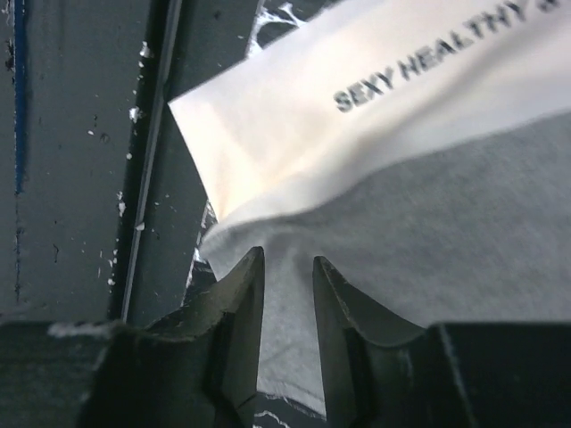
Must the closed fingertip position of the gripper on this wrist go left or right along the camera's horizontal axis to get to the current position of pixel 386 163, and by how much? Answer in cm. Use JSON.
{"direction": "right", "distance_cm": 4.1}

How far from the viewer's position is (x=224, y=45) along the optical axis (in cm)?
14.9

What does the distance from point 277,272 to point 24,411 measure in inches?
5.70

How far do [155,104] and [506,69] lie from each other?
0.145 metres

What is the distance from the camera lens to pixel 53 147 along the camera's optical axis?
0.173 m

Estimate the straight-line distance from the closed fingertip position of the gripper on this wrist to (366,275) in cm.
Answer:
4.0

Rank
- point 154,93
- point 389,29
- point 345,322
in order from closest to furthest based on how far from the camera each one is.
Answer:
point 345,322 → point 389,29 → point 154,93

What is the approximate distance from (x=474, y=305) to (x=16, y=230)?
9.68 inches

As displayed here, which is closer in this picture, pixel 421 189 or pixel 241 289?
pixel 241 289

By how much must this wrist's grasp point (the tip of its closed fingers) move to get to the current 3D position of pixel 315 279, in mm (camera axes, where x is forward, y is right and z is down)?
(-39, 10, 0)

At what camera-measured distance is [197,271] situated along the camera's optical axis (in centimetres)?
18.4

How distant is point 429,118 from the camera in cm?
13.1

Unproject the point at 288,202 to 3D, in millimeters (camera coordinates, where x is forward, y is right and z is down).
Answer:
(151, 0, -6)

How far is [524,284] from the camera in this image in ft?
0.484

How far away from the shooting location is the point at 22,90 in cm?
16.5

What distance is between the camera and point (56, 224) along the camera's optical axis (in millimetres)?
192

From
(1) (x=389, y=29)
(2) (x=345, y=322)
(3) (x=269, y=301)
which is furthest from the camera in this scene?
(3) (x=269, y=301)

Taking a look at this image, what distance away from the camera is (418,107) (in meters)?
0.129

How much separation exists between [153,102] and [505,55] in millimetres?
144

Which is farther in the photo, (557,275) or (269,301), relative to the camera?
(269,301)

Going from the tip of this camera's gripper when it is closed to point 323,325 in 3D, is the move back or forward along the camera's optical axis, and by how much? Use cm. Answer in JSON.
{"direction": "back", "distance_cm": 7.3}

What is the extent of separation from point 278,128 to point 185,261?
0.324ft

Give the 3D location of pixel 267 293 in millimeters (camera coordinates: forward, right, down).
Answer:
(178, -11, 39)

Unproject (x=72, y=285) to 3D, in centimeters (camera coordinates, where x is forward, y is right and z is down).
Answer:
(20.7, -12.9, 4.1)

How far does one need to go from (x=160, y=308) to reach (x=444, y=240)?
0.553 ft

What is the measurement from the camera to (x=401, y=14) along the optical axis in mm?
123

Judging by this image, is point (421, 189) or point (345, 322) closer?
point (345, 322)
